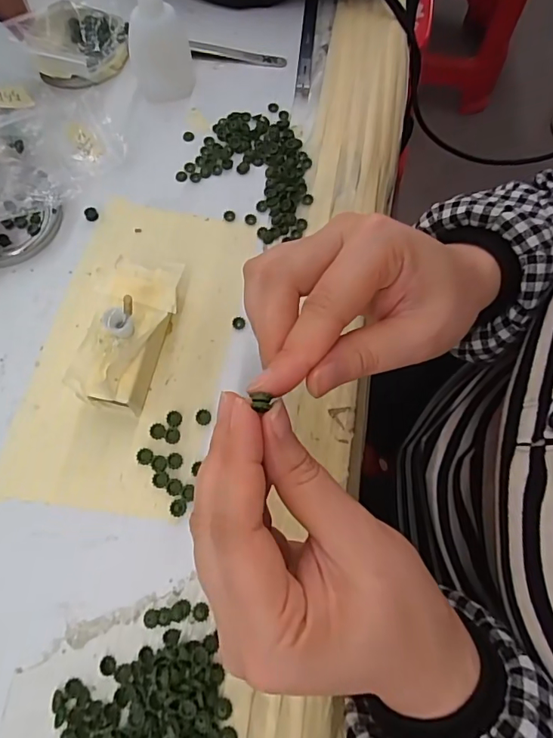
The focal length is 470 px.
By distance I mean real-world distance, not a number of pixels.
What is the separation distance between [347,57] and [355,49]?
0.01 m

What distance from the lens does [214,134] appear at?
335mm

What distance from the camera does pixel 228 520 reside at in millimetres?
162

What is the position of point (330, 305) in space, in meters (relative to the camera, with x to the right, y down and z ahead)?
(0.020, -0.026, 0.181)

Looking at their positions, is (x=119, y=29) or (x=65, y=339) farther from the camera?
(x=119, y=29)

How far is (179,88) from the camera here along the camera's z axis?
1.140ft

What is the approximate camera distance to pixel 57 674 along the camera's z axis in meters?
0.25

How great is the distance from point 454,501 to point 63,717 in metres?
0.25

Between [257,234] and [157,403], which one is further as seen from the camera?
[257,234]

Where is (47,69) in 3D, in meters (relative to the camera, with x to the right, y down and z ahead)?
(-0.175, -0.229, 0.325)

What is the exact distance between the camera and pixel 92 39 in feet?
1.07

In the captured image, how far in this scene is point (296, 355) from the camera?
18.0 centimetres

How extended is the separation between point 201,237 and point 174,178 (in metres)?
0.05

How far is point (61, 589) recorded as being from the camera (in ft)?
0.84

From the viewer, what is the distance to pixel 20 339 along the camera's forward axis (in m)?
0.29

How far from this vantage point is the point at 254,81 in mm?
355

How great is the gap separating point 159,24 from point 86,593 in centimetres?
34.4

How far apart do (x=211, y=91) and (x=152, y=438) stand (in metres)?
0.27

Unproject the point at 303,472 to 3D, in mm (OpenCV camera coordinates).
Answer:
(9, 35, 180)

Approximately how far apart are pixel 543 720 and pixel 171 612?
0.16 metres

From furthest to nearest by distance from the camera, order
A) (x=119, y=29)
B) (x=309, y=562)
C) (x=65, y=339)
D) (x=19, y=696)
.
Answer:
(x=119, y=29) > (x=65, y=339) > (x=19, y=696) > (x=309, y=562)

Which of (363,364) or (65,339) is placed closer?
(363,364)

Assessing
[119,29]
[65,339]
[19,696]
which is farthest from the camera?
[119,29]
